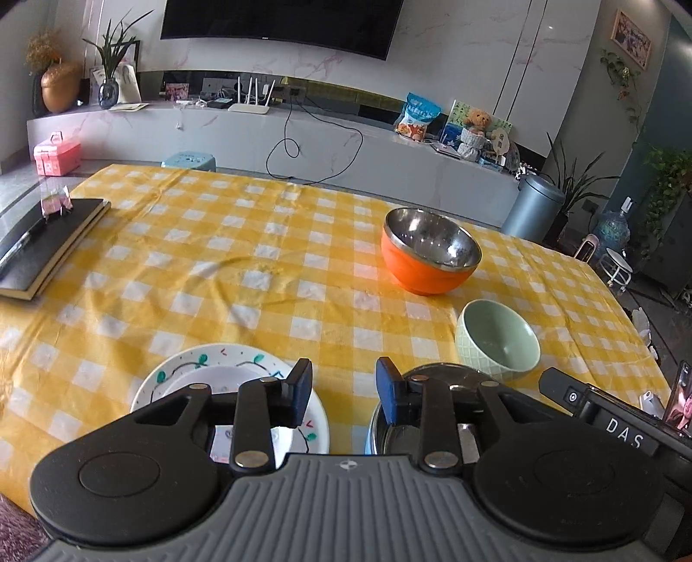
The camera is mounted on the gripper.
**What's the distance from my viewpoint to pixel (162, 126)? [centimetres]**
124.2 centimetres

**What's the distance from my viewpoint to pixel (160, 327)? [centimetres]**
25.6 centimetres

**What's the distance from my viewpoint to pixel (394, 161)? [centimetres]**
143.1 centimetres

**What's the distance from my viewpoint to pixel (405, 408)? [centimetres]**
9.4 centimetres

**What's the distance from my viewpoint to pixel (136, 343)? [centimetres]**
23.5 centimetres

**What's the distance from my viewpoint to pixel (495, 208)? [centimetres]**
158.5 centimetres

